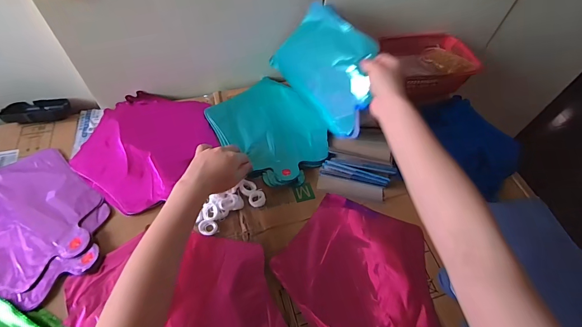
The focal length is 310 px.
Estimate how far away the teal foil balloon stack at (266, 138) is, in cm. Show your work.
Endpoints: (210, 106), (301, 183)
Actual span ≈ 22.8 cm
Span in pixels = √((301 − 210)² + (183 − 106)²) = 119 px
Depth = focal length × actual span ÷ span in pixels = 310 × 22.8 ÷ 119 = 59.4 cm
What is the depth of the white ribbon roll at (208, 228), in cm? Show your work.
Endpoints: (197, 227), (218, 227)
Actual span ≈ 3.2 cm
Span in pixels = 218 − 197 = 21 px
Depth = focal length × actual span ÷ span in pixels = 310 × 3.2 ÷ 21 = 47.2 cm
